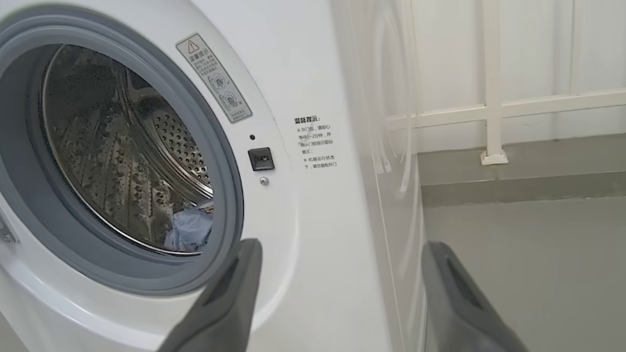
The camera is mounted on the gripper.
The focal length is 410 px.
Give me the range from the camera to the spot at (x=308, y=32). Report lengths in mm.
304 mm
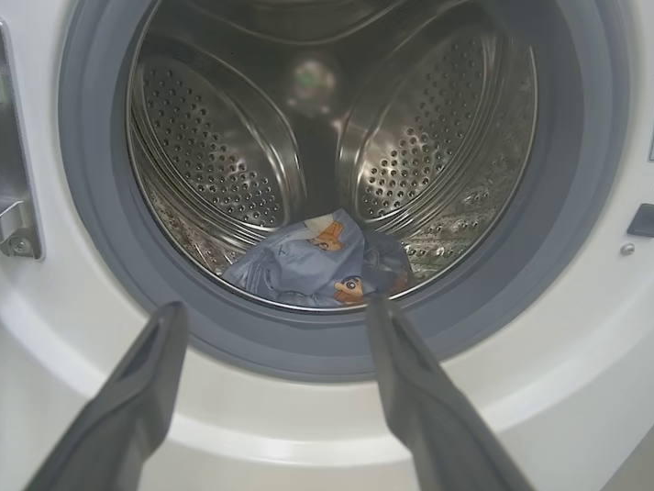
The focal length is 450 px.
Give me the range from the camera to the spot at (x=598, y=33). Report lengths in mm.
229 mm
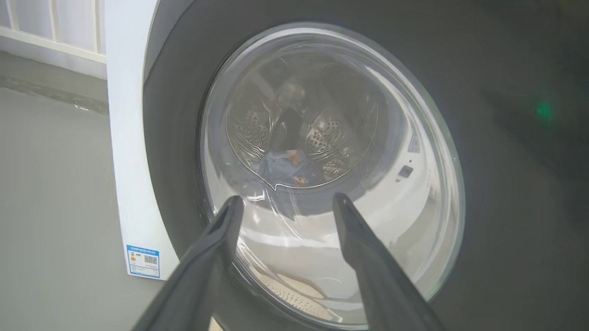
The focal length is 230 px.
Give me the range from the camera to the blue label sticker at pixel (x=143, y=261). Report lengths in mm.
486 mm
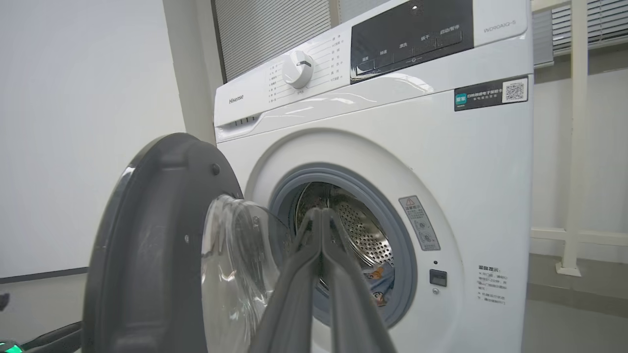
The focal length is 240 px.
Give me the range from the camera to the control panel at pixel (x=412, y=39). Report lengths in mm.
295 mm
